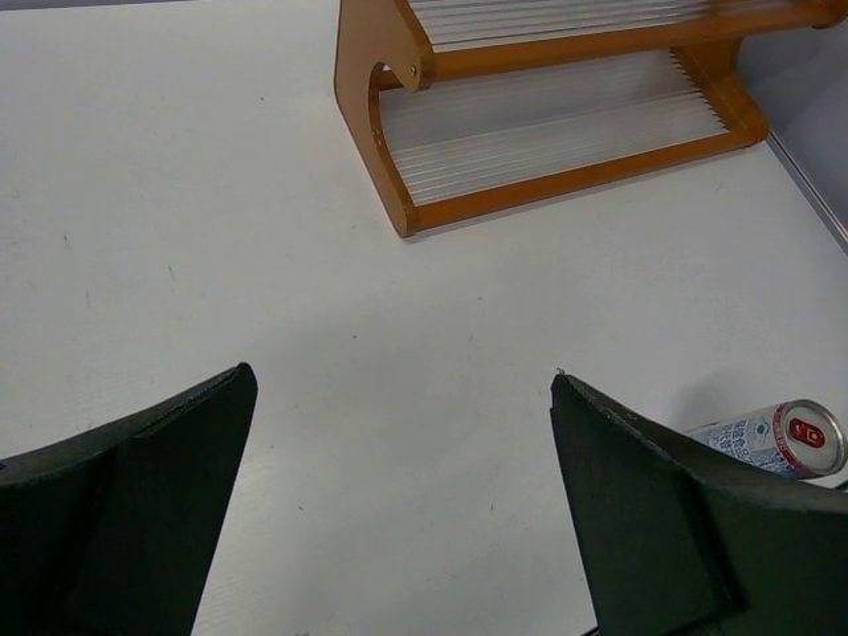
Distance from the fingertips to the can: 326 mm.
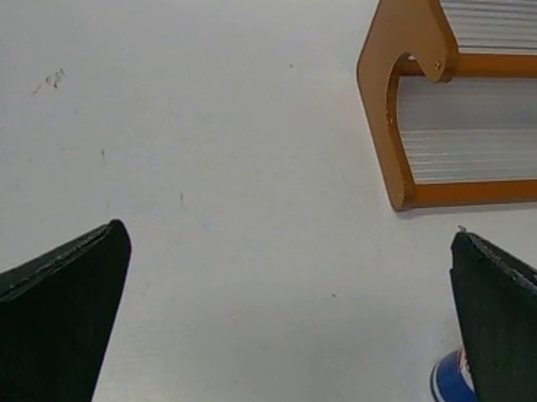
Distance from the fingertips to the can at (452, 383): 332 mm.
